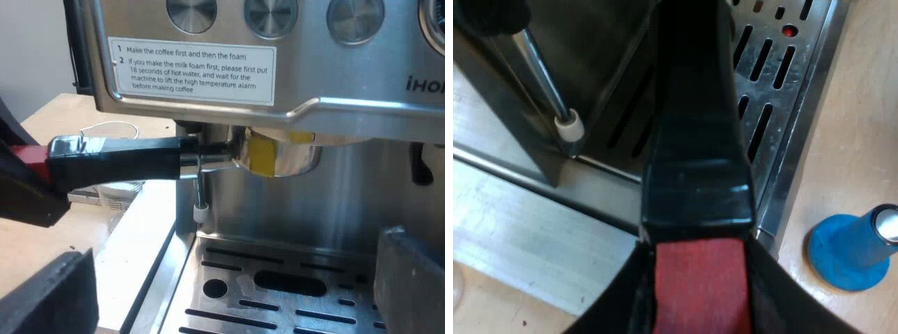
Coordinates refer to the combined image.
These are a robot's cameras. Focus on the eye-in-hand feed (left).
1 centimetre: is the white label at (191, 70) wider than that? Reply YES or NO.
YES
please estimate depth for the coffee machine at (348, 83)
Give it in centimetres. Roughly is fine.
approximately 17 centimetres
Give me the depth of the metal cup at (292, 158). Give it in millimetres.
approximately 240 millimetres
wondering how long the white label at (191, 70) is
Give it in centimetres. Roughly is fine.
approximately 7 centimetres
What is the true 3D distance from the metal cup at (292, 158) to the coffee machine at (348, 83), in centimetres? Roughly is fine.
approximately 8 centimetres
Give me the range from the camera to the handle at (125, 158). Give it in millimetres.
approximately 245 millimetres
